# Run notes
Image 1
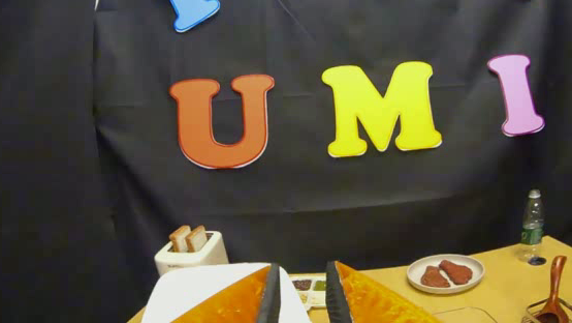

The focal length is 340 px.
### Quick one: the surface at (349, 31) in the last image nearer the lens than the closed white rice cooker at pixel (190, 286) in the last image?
no

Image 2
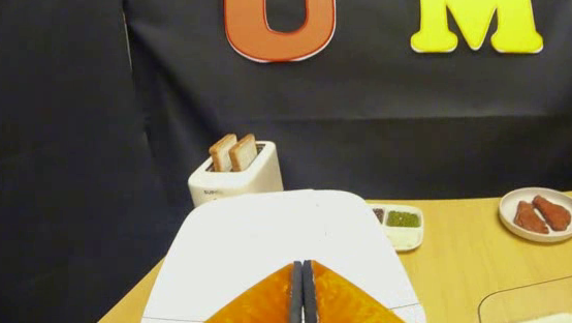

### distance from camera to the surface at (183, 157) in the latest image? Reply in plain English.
Its depth is about 86.0 centimetres.

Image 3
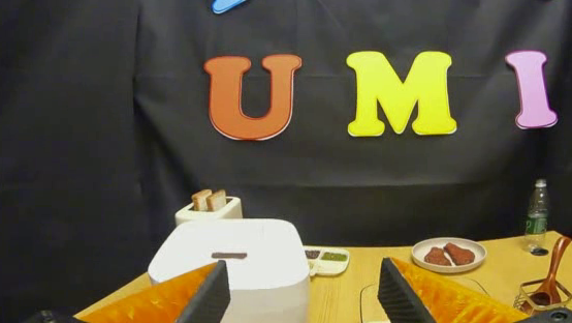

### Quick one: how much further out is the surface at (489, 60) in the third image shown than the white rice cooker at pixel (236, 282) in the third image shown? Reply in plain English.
I'd say 45.4 centimetres.

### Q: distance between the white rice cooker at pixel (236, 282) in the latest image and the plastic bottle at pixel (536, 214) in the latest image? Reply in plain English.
It's about 70.1 centimetres.

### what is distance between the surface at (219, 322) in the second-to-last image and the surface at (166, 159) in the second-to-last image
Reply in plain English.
Best guess: 81.8 centimetres.

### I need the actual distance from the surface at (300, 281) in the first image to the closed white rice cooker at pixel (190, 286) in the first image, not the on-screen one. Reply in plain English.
Straight line: 37.4 centimetres.

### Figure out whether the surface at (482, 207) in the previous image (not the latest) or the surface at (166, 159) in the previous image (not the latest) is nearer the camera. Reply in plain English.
The surface at (482, 207) in the previous image (not the latest) is closest.

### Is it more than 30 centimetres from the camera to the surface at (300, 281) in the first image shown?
yes

